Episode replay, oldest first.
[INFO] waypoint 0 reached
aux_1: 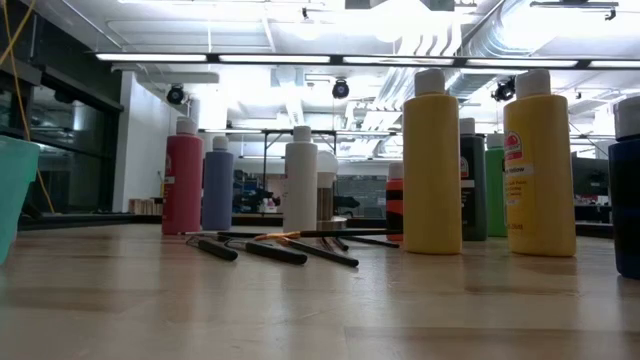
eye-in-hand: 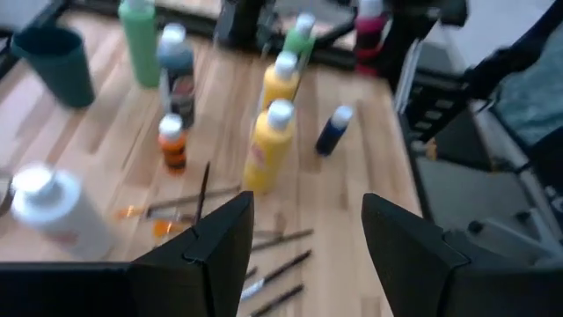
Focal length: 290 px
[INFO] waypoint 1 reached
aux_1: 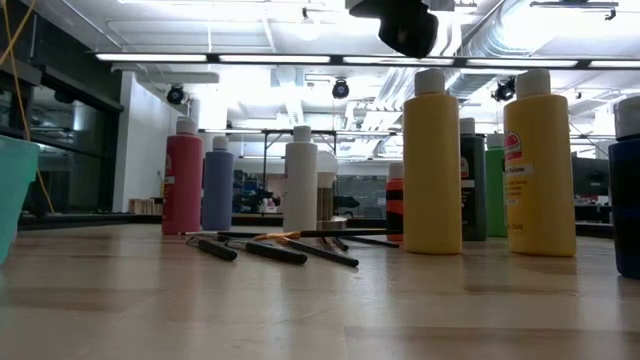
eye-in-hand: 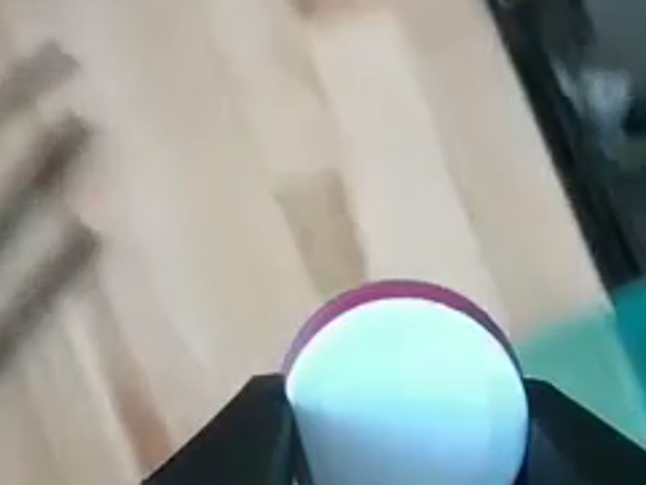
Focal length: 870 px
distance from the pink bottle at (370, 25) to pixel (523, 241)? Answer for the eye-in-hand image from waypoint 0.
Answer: 174.8 cm
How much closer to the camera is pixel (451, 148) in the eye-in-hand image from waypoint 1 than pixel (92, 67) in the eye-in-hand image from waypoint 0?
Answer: 10.3 cm
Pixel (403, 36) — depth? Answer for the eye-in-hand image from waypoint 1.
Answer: 42.2 cm
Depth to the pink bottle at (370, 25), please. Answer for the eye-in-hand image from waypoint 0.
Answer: 34.0 cm
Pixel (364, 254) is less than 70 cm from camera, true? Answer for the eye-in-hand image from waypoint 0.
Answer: yep
